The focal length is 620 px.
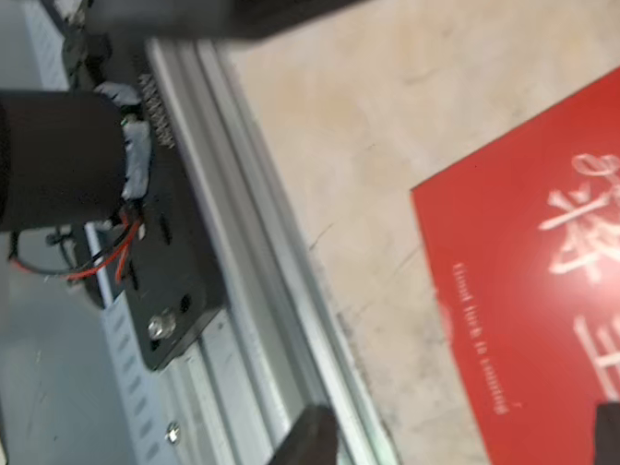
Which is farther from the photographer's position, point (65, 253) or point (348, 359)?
point (65, 253)

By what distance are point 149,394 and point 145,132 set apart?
0.400 feet

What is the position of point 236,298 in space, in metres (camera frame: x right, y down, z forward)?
(-0.028, 0.024, 0.289)

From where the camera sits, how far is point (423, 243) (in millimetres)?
205

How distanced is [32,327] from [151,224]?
0.19 meters

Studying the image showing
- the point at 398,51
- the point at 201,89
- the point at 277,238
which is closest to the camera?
the point at 398,51

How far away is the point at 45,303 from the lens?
46.0 cm

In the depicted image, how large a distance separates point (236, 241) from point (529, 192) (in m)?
0.15

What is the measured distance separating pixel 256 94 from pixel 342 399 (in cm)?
11.9

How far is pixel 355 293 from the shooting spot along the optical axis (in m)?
0.23

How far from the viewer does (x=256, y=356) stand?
279 millimetres

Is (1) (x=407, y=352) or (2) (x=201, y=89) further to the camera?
(2) (x=201, y=89)

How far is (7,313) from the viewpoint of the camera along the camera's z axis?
51.9 cm

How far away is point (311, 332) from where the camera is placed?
255 millimetres

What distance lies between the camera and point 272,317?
0.896 feet

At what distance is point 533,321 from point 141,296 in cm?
21.8

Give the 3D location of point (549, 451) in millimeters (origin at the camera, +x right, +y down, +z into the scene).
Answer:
(67, 56, 175)

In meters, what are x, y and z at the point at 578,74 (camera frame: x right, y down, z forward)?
(0.072, -0.039, 0.154)

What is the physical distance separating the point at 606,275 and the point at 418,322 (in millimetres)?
71

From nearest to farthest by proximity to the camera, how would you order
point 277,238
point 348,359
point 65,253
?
point 348,359
point 277,238
point 65,253

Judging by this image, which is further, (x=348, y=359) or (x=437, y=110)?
(x=348, y=359)

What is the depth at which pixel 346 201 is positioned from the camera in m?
0.23

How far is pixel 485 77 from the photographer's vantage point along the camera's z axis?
6.99 inches
